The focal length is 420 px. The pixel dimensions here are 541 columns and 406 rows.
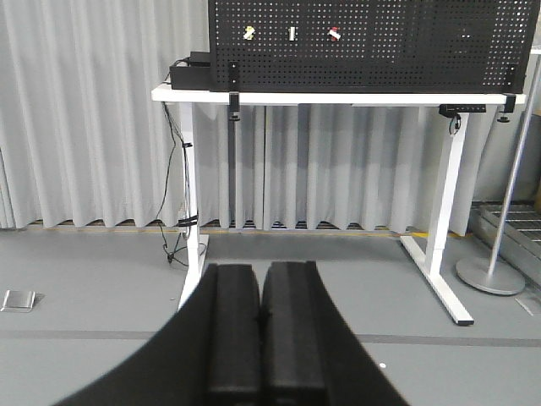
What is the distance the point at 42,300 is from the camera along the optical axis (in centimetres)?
161.9

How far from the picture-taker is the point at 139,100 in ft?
6.615

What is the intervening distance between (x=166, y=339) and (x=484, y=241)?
7.834ft

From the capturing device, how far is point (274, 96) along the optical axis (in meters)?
1.284

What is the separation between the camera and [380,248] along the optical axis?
6.920 ft

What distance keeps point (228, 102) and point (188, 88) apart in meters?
0.143

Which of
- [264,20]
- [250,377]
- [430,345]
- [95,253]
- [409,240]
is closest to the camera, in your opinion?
[250,377]

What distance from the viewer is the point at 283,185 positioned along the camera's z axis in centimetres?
214.3

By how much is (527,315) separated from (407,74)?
3.535ft

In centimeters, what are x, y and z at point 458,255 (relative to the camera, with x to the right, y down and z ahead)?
(96.0, 34.6, 204.2)

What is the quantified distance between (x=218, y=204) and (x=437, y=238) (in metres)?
1.060

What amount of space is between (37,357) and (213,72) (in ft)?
3.492

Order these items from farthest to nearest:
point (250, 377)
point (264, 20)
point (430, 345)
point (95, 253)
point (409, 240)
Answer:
point (409, 240) > point (95, 253) > point (430, 345) > point (264, 20) > point (250, 377)

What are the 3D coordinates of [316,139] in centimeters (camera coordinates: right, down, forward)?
(27.1, -21.9, 203.2)

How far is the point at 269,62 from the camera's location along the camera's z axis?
1.266m

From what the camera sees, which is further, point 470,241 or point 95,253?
point 470,241

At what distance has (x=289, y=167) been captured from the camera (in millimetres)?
2083

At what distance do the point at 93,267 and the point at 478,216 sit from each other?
1899 millimetres

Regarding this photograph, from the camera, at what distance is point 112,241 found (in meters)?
2.097

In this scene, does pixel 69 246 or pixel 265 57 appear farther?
pixel 69 246

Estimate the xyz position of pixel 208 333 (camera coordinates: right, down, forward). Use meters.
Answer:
(-0.011, 0.031, 0.086)

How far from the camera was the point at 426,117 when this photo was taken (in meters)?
2.030

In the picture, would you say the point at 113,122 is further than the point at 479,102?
Yes
